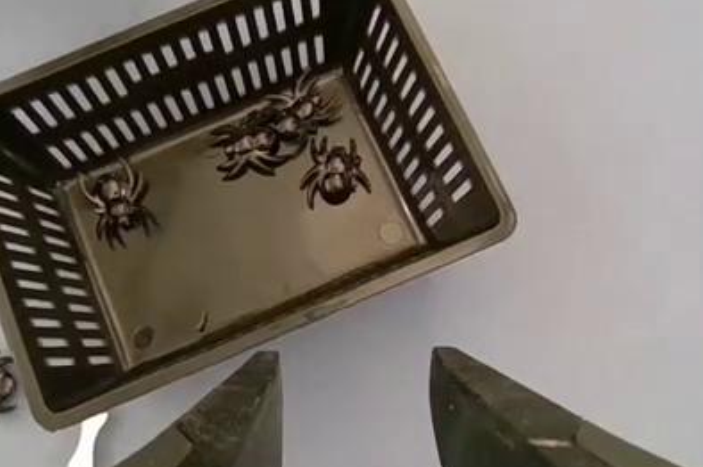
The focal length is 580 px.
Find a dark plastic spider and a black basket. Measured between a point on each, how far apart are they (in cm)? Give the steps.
Dark plastic spider: pixel (332, 179), depth: about 23.1 cm
Black basket: pixel (131, 305), depth: about 22.8 cm
Difference in the image plane: about 9.3 cm
Depth difference = 23.1 - 22.8 = 0.3 cm
Distance = sqrt(difference in the image plane^2 + depth difference^2) = sqrt(9.3^2 + 0.3^2) = 9.3 cm
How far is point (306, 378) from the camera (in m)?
0.221
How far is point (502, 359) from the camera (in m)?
0.219
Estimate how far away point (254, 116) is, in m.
0.235
